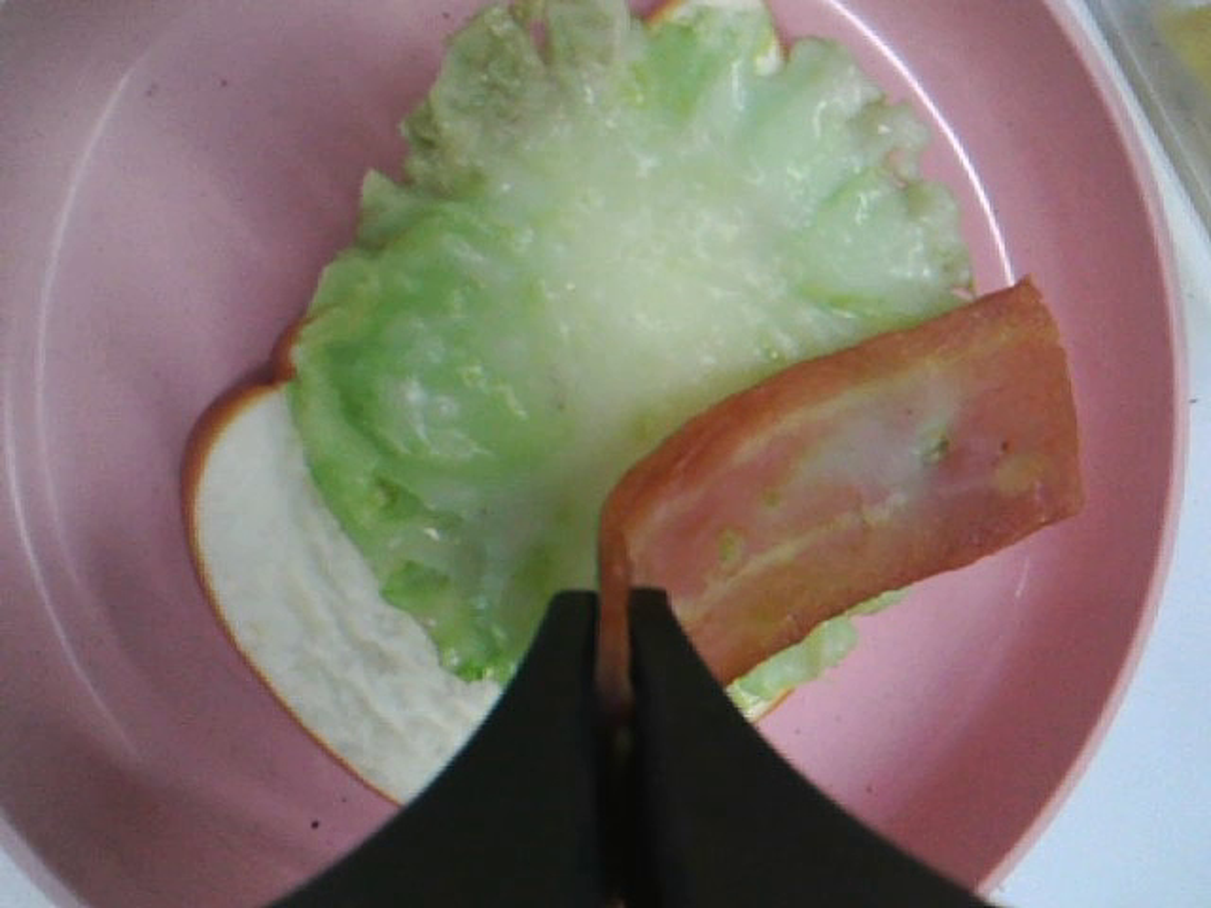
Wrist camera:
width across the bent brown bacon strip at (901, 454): 4 cm
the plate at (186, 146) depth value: 15 cm
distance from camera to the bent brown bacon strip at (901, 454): 15 cm
